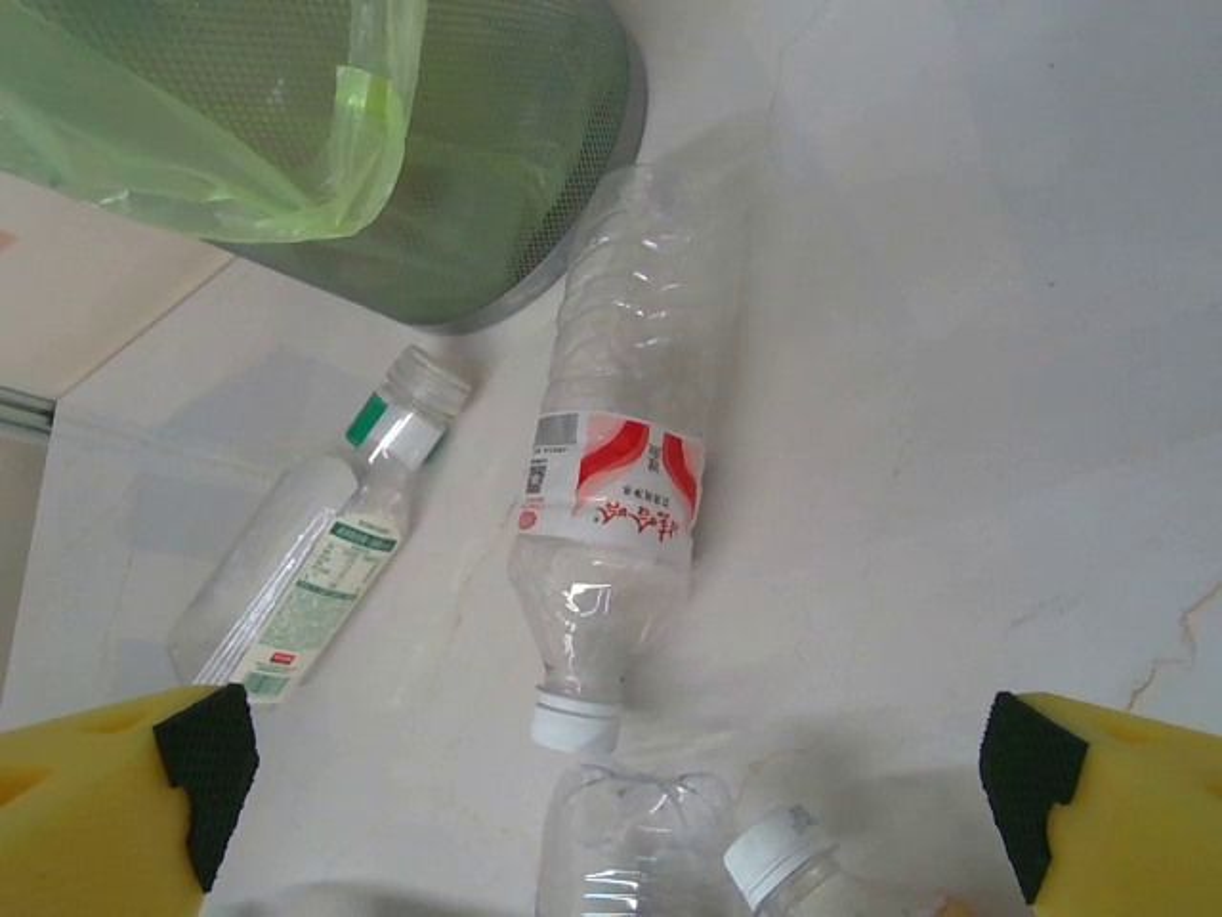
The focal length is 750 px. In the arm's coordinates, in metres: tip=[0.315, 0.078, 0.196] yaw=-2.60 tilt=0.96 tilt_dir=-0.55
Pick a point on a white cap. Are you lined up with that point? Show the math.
White cap: at (787, 839)
Going straight down, the gripper lands at: (936, 727)
Error right in the picture ≈ -0.036 m
Error up in the picture ≈ -0.030 m
Picture right, in the arm's axes = (cos(yaw), sin(yaw)) = (cos(-2.60), sin(-2.60)) = (-0.857, -0.516)
Picture up, in the arm's axes = (-sin(yaw), cos(yaw)) = (0.516, -0.857)
Move = error right × picture right + error up × picture up = -0.036 × (-0.857, -0.516) + (-0.030) × (0.516, -0.857) = (0.015, 0.044) m
Target = tip + move = (0.315, 0.078) + (0.015, 0.044) = (0.330, 0.122) m
Distance to move = √(0.015² + 0.044²) = 0.046 m
Lined up (within 0.02 m)? 0.046 ≥ 0.02, so no
